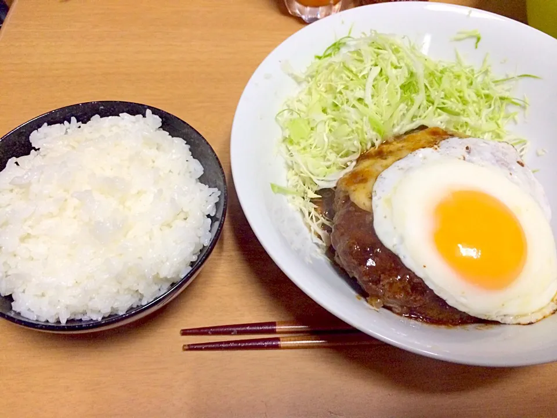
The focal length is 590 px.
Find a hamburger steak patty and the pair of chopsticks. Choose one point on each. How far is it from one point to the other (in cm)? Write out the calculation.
Hamburger steak patty: pixel (369, 246), depth ≈ 28.9 cm
Pair of chopsticks: pixel (279, 342), depth ≈ 30.8 cm
Offset across the image ≈ 6.7 cm
Depth offset = 30.8 - 28.9 = 1.9 cm
Distance = √(offset across the image² + depth offset²) = √(6.7² + 1.9²) = 7.0 cm
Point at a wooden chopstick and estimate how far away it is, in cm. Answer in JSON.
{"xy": [286, 343], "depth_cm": 30.8}
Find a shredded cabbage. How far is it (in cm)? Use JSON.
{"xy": [380, 110], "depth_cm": 35.2}
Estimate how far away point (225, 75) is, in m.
0.424
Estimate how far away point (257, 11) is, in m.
0.463
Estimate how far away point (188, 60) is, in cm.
43.2
